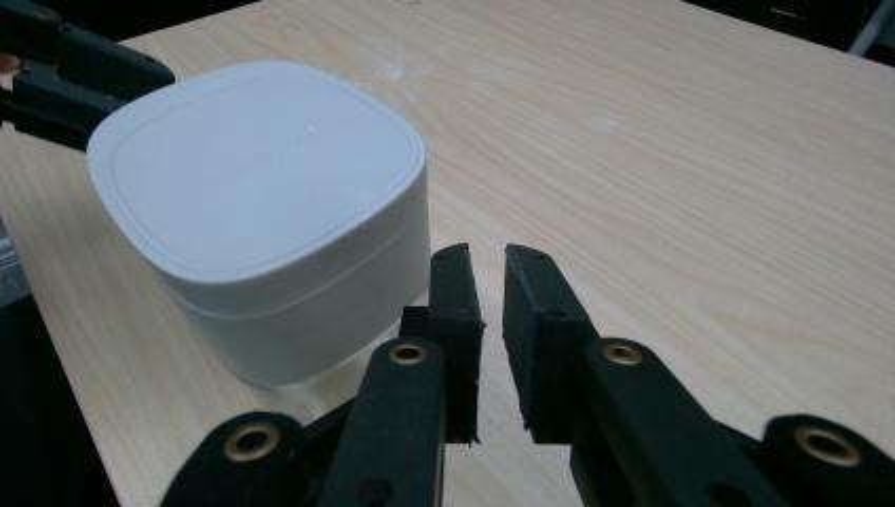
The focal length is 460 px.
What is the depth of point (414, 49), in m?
0.40
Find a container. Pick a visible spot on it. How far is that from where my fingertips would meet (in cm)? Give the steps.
Where the fingertips would meet: pixel (482, 288), depth ≈ 11.2 cm
Container: pixel (256, 163), depth ≈ 11.6 cm
Forward = object depth − fingertip depth = 11.6 − 11.2 = 0.4 cm
Right of the fingertips ≈ -5.7 cm
Down from the fingertips ≈ -3.1 cm
Distance = √(forward² + right² + down²) = √(0.4² + (-5.7)² + (-3.1)²) = 6.5 cm
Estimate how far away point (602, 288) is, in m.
0.23
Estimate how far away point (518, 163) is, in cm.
29.7
